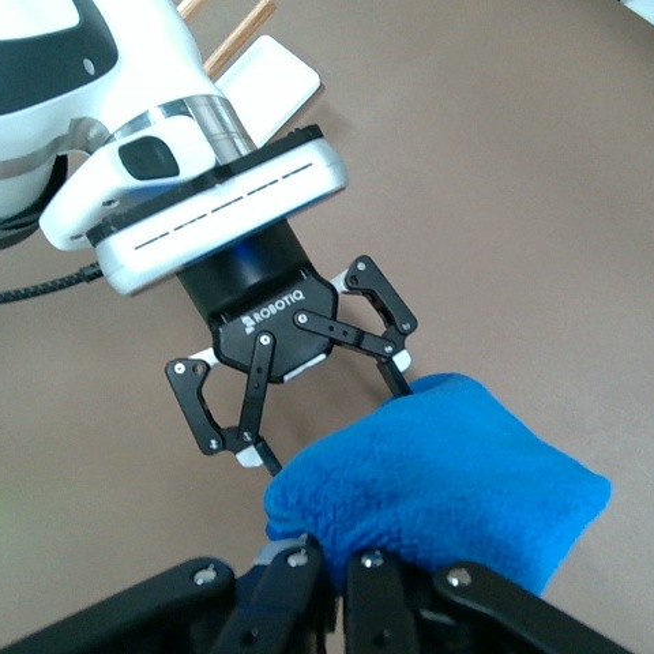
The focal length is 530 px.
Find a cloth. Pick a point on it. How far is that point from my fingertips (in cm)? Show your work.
Where the fingertips would meet: at (351, 521), depth ≈ 16.4 cm
Cloth: at (439, 480), depth ≈ 14.2 cm
Ahead = object depth - fingertip depth = 14.2 - 16.4 = -2.2 cm
Right of the fingertips ≈ 2.5 cm
Down from the fingertips ≈ -1.9 cm
Total distance = √(ahead² + right² + down²) = √((-2.2)² + 2.5² + (-1.9)²) = 3.8 cm
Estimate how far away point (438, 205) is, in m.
0.559
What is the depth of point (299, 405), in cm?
54.4
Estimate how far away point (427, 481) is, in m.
0.141
